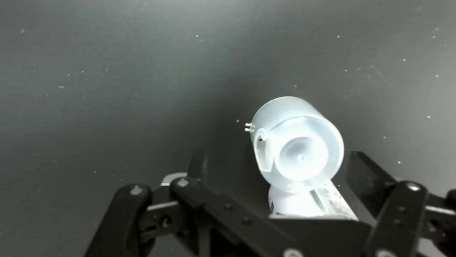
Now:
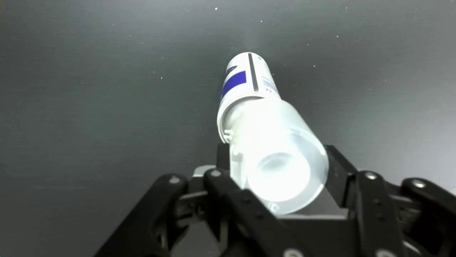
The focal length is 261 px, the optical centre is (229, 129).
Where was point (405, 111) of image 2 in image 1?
out of view
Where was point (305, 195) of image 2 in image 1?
moved
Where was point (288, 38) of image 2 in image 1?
[354, 135]
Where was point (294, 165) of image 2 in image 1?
moved
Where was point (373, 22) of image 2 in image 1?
out of view
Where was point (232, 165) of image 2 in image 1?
moved
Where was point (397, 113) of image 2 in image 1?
out of view
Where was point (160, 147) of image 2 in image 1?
out of view
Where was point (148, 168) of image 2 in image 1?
out of view
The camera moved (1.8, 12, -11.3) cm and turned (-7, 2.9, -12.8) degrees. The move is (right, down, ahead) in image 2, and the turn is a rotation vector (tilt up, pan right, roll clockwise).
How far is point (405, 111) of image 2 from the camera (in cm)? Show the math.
Same point in image 1: out of view, so can't triangulate
Depth ≈ 38.8 cm
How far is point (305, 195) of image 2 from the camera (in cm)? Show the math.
Same point in image 1: it moved, so can't triangulate
Depth ≈ 15.9 cm
